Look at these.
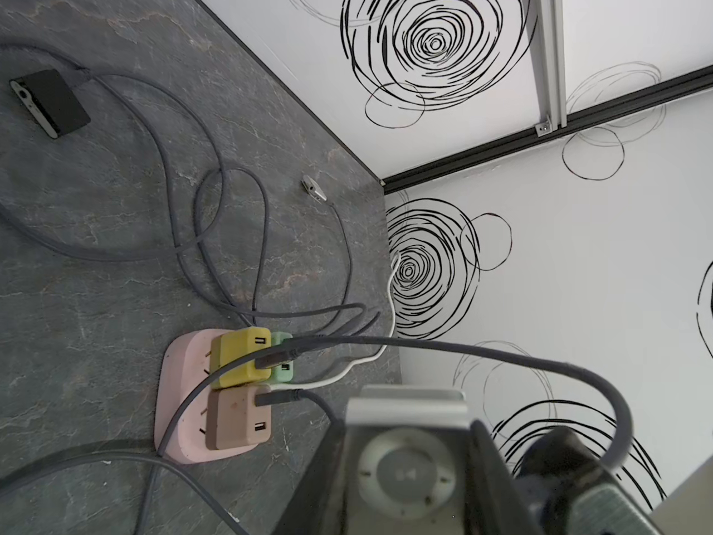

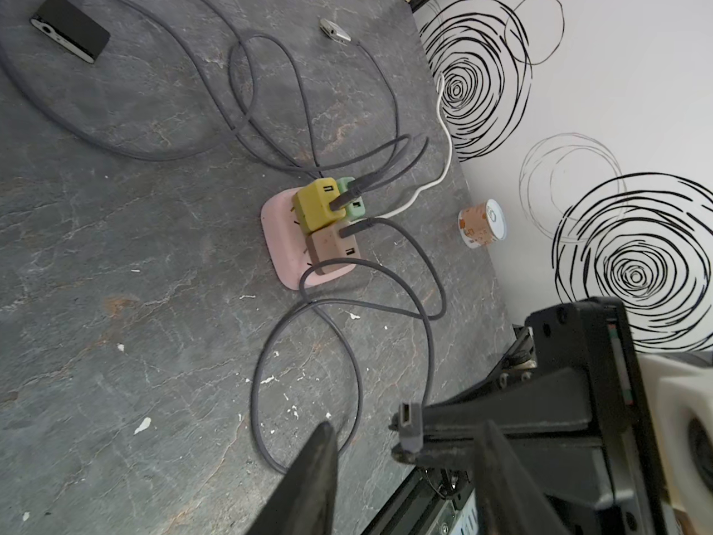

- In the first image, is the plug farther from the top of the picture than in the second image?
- yes
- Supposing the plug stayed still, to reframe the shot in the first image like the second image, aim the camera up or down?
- down
